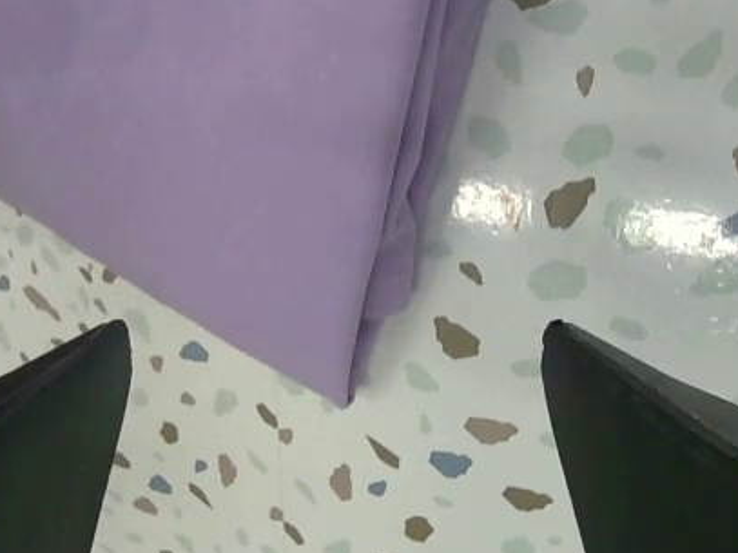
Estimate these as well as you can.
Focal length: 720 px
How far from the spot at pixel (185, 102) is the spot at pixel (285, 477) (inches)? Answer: 7.3
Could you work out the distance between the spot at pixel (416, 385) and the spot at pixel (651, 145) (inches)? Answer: 5.0
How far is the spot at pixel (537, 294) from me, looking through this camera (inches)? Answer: 9.7
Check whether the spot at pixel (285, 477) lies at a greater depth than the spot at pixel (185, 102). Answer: Yep.
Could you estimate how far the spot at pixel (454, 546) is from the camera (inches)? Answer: 12.1
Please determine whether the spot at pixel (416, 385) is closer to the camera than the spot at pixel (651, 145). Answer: Nope.
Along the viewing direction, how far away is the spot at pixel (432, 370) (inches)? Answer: 11.0
